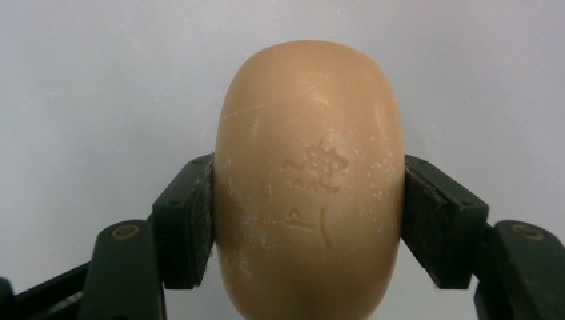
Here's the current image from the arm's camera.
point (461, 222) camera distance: 6.7 centimeters
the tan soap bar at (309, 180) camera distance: 7.4 centimeters
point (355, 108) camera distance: 7.7 centimeters
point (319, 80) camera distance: 7.7 centimeters
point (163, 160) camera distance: 14.1 centimeters
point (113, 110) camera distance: 13.9 centimeters
